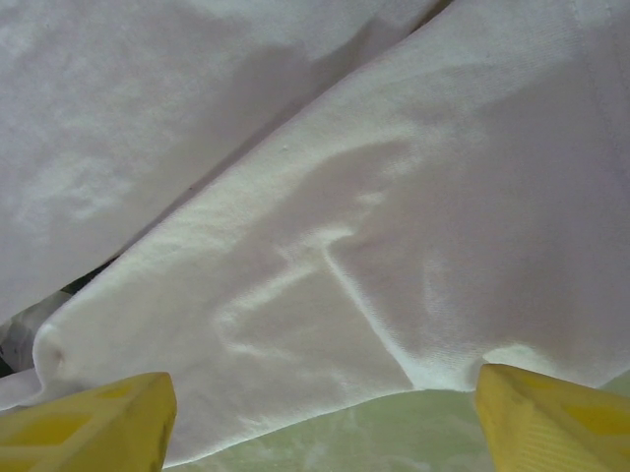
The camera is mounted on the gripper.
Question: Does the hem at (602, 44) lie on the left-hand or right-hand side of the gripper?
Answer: right

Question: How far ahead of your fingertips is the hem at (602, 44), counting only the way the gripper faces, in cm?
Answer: ~5.1 cm

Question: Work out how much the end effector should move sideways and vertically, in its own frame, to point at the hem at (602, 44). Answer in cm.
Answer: right 7.9 cm, up 7.6 cm

